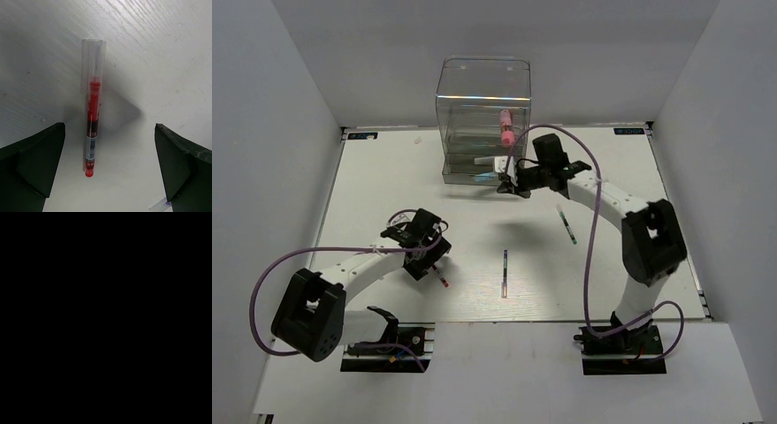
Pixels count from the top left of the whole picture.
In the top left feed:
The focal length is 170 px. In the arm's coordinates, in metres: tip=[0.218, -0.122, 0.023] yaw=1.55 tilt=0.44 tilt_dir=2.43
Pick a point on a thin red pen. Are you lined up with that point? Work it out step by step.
Thin red pen: pixel (93, 119)
Where the gripper would land: (105, 118)
Error right in the image ≈ -0.013 m
Error up in the image ≈ 0.006 m
Image right, in the arm's axes = (cos(yaw), sin(yaw)) = (cos(1.55), sin(1.55)) = (0.021, 1.000)
Image up, in the arm's axes = (-sin(yaw), cos(yaw)) = (-1.000, 0.021)
Move = error right × image right + error up × image up = -0.013 × (0.021, 1.000) + 0.006 × (-1.000, 0.021) = (-0.006, -0.013) m
Goal = tip + move = (0.218, -0.122) + (-0.006, -0.013) = (0.212, -0.135) m
Distance to move = √((-0.006)² + (-0.013)²) = 0.014 m
Lined up (within 0.02 m)? 0.014 < 0.02, so yes
